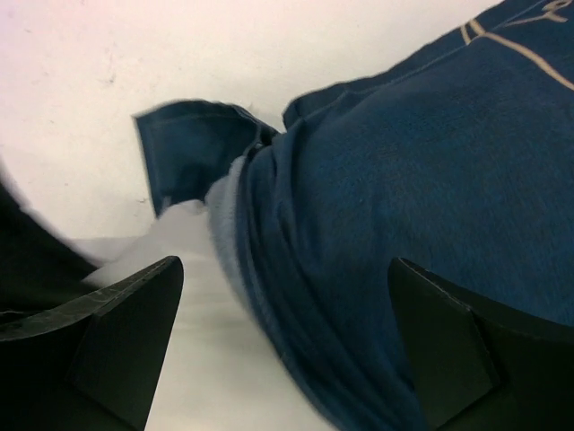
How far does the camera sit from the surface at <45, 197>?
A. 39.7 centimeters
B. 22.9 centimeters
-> A.
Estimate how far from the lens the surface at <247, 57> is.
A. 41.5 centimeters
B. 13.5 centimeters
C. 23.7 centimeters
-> A.
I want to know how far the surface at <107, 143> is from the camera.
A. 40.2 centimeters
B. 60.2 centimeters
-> A.
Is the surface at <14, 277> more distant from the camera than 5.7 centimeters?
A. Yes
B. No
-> A.
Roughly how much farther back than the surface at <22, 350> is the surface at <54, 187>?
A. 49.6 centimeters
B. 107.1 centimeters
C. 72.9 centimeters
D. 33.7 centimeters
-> D.
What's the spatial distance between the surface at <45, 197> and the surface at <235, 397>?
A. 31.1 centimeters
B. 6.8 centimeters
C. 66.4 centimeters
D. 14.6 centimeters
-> A.
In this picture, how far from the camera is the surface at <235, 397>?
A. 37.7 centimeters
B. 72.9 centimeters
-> A.
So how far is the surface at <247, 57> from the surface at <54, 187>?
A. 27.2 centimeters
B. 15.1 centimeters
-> A.
